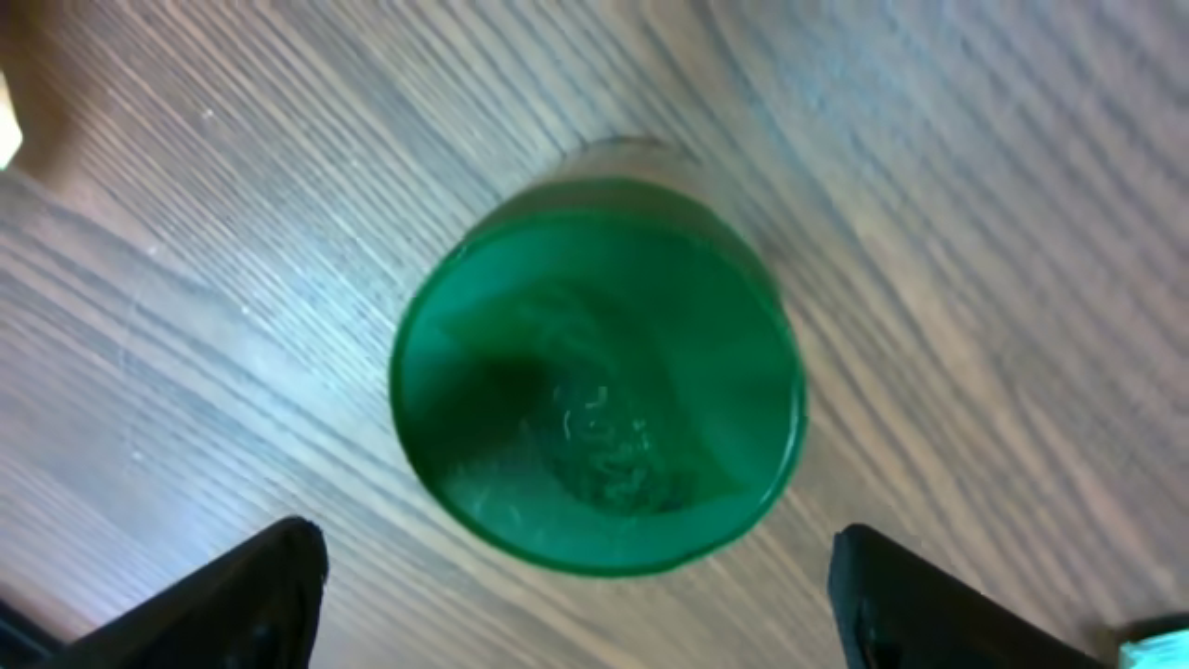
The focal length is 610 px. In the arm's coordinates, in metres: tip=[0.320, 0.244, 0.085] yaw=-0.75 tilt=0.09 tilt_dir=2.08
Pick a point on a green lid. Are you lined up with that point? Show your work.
Green lid: pixel (550, 474)
Spot straight below the gripper: (590, 537)
Offset right in the image ≈ -0.007 m
Offset up in the image ≈ 0.012 m
Image right, in the arm's axes = (cos(yaw), sin(yaw)) = (cos(-0.75), sin(-0.75)) = (0.732, -0.682)
Image up, in the arm's axes = (-sin(yaw), cos(yaw)) = (0.682, 0.732)
Move = offset right × image right + offset up × image up = -0.007 × (0.732, -0.682) + 0.012 × (0.682, 0.732) = (0.003, 0.014) m
Target = tip + move = (0.320, 0.244) + (0.003, 0.014) = (0.323, 0.258) m
Distance to move = √(0.003² + 0.014²) = 0.014 m
Lined up (within 0.02 m)? 0.014 < 0.02, so yes
